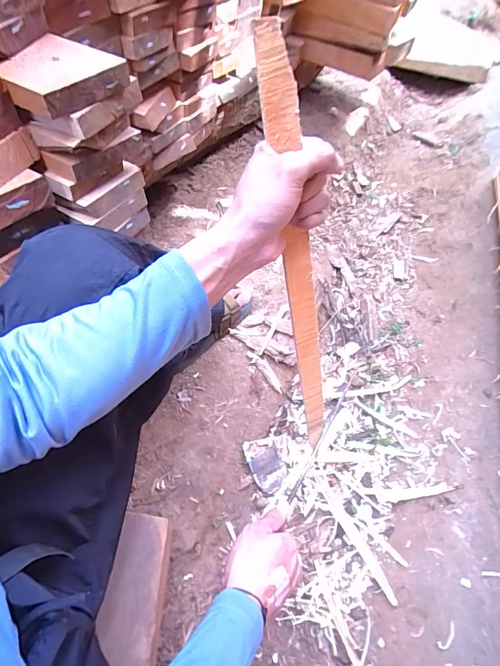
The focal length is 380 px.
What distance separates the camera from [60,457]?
1.203 feet

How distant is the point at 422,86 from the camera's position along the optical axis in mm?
1662

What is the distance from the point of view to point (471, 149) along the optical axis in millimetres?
1348

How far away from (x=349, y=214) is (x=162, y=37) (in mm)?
751

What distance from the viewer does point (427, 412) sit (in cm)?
83.4

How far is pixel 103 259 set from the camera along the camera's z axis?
14.18 inches

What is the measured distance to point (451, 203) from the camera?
1.23 meters

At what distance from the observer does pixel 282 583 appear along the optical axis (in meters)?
0.39

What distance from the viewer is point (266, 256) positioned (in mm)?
339

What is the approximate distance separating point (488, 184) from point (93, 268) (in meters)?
1.27

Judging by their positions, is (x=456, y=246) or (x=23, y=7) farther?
(x=456, y=246)

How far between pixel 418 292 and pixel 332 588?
30.42 inches

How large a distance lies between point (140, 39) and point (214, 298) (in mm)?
543

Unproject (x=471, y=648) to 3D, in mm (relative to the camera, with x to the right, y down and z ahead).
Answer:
(331, 472, 567)

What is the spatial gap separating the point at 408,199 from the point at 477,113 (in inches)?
19.53

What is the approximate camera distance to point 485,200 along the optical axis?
3.722 ft

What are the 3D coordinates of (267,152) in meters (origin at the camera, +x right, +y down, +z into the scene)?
(0.014, -0.148, 0.311)

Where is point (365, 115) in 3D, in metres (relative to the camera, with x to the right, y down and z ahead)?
(0.440, -0.824, 1.439)

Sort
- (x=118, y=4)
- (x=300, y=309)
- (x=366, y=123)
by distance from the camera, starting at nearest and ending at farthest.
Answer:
(x=300, y=309)
(x=118, y=4)
(x=366, y=123)

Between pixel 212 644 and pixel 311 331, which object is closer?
pixel 212 644

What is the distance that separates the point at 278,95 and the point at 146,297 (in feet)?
0.62

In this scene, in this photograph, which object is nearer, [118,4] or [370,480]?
[118,4]

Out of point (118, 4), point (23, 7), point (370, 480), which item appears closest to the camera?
point (23, 7)
